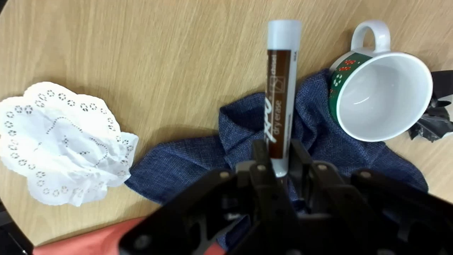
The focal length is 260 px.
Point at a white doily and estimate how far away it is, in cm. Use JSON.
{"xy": [67, 141], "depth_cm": 42.3}
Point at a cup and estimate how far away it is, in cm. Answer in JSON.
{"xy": [385, 97], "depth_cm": 39.1}
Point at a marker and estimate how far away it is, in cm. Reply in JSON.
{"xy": [279, 102], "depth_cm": 15.2}
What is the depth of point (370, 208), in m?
0.091
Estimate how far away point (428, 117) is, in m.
0.418
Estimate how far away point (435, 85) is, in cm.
38.5
